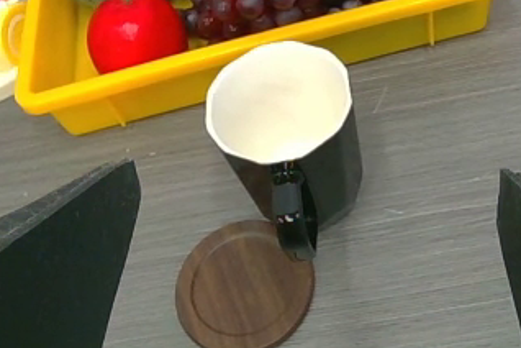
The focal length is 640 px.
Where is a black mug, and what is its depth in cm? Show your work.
Location: (280, 115)
Endpoints: (246, 52), (348, 211)
Size in pixels = √((348 - 246)² + (211 - 52)²) = 189 px
Physical size ≈ 11.8 cm
Depth = focal length × physical size / size in pixels = 640 × 11.8 / 189 = 40.0 cm
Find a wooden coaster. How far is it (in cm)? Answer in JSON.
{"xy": [244, 296], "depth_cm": 40.0}
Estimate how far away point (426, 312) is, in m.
0.383
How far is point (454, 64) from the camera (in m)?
0.496
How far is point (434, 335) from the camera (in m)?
0.374
